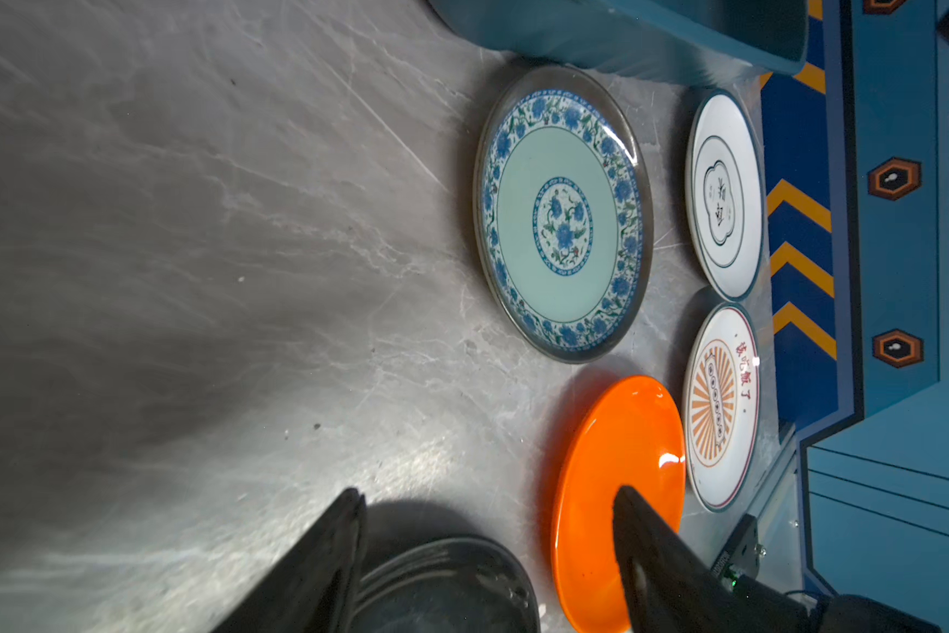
[request] Say how the jaws should travel, in their own frame, to arrive at the dark teal plastic bin near (693, 31).
1: 96 millimetres left / 115 millimetres down / 139 millimetres forward
2: 96 millimetres right / 115 millimetres up / 139 millimetres forward
3: 96 millimetres right / 115 millimetres down / 139 millimetres forward
4: 96 millimetres left / 115 millimetres up / 139 millimetres forward
[reply] 2
[request] Say how the jaws should travel, in their own frame, to arrive at the round teal floral plate near (562, 195).
1: 47 millimetres right / 42 millimetres up / 161 millimetres forward
2: 47 millimetres right / 42 millimetres down / 161 millimetres forward
3: 47 millimetres left / 42 millimetres up / 161 millimetres forward
4: 47 millimetres left / 42 millimetres down / 161 millimetres forward
[reply] 1
